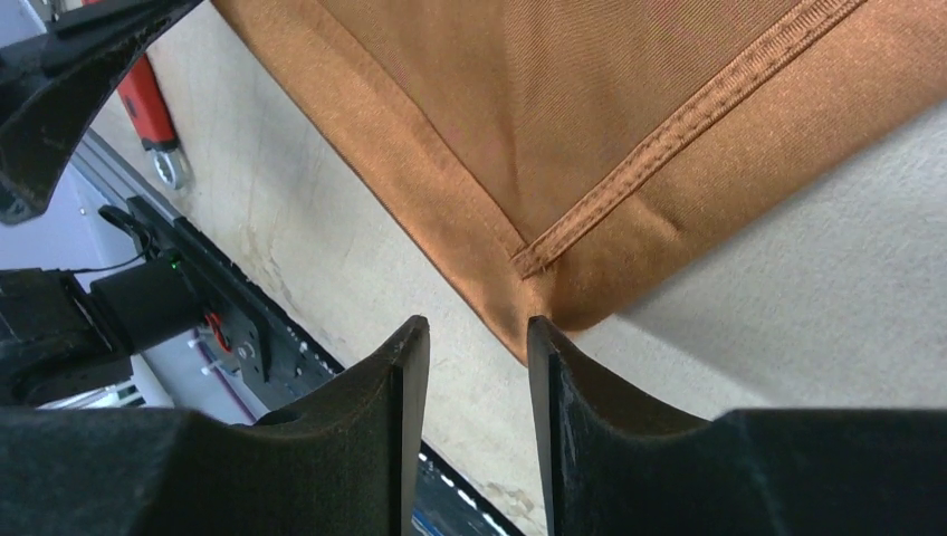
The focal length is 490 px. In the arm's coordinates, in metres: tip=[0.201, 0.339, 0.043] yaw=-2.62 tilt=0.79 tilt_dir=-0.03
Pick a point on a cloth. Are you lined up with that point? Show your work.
Cloth: at (570, 136)
Spot straight below the gripper: (523, 294)
Gap right in the image ~ 0.012 m
Gap up in the image ~ 0.054 m
Image right, in the arm's axes = (cos(yaw), sin(yaw)) = (cos(-2.62), sin(-2.62)) = (-0.867, -0.498)
Image up, in the arm's axes = (-sin(yaw), cos(yaw)) = (0.498, -0.867)
Move = gap right * image right + gap up * image up = 0.012 * (-0.867, -0.498) + 0.054 * (0.498, -0.867) = (0.016, -0.053) m
Goal = tip + move = (0.201, 0.339) + (0.016, -0.053) = (0.217, 0.286) m
Distance to move = sqrt(0.016**2 + (-0.053)**2) = 0.055 m
Lined up (within 0.02 m)? 0.055 >= 0.02, so no
